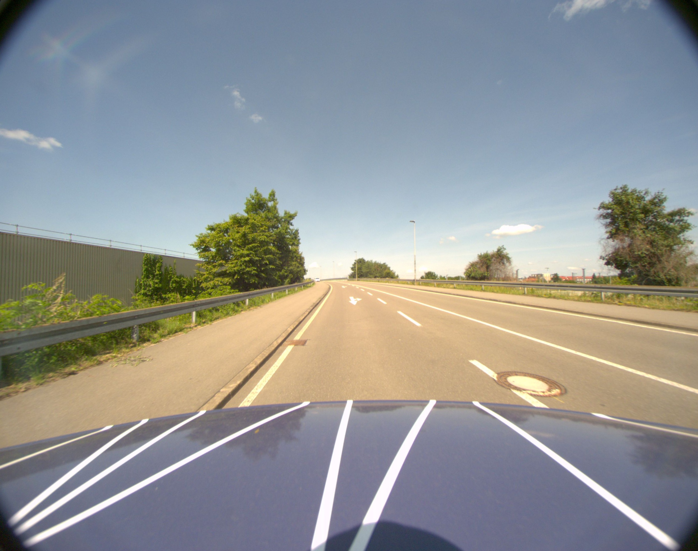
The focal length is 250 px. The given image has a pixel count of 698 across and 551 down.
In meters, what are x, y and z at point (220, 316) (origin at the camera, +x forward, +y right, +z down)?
(9.10, -4.80, 1.41)

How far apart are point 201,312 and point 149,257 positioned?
92.4ft

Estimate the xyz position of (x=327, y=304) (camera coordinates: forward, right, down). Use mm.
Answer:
(14345, -1348, 1565)

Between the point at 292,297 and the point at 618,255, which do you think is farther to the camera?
the point at 292,297

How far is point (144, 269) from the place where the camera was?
27.5 m

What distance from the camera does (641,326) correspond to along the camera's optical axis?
21.2 ft

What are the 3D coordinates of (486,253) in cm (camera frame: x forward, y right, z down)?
(2341, 1304, -233)

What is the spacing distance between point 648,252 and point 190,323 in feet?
59.6

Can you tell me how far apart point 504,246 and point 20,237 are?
126ft

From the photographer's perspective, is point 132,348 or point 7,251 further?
point 7,251

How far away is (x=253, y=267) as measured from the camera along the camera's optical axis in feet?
57.7

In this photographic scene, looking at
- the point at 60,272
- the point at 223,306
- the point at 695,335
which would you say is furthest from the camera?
the point at 60,272

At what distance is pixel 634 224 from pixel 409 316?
11.2 metres

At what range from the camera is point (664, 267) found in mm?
10227

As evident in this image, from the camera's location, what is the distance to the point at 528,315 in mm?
8862

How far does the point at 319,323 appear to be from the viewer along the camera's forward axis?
28.9ft

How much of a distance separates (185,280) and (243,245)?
20027 millimetres

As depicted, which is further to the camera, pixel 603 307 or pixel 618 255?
pixel 618 255

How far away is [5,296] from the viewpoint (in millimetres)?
17258

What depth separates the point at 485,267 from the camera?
23.0m

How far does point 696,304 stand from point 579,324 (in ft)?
14.4

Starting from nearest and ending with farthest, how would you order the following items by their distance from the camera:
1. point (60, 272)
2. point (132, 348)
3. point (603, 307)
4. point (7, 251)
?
point (132, 348) < point (603, 307) < point (7, 251) < point (60, 272)

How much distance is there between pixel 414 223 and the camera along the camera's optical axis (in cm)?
3051
